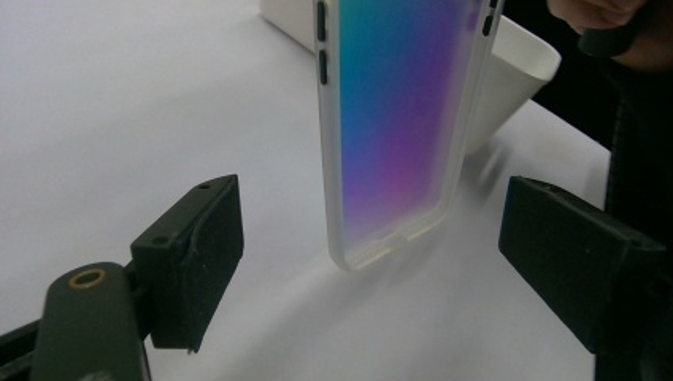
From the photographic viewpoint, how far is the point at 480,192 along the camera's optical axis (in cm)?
29.9

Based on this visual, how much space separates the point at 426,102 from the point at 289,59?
0.230 metres

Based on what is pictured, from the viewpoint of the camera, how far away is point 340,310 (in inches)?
7.60

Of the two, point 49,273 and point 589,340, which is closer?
point 589,340

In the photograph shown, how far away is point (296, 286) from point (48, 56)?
0.233 meters

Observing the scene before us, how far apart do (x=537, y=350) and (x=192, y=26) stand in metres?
0.373

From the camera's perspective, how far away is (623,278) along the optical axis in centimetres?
6.9

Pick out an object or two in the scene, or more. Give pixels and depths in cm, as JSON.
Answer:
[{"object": "phone case", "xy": [397, 119], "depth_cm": 12.7}, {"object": "white tray", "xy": [507, 78], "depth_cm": 25.2}]

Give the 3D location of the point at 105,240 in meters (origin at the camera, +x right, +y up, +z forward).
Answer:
(-0.118, -0.025, 0.175)

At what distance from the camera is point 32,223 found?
0.554 ft

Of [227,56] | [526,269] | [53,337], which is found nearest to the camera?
[53,337]

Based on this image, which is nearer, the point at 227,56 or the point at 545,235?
the point at 545,235

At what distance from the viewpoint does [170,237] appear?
0.066m

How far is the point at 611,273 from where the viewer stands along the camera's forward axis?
7.0 centimetres

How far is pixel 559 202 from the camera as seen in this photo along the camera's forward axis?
8.3 cm

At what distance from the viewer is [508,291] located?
242 millimetres

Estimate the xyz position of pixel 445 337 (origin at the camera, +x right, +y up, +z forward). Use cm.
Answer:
(6.5, -8.7, 20.4)

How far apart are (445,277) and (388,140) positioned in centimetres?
13.8
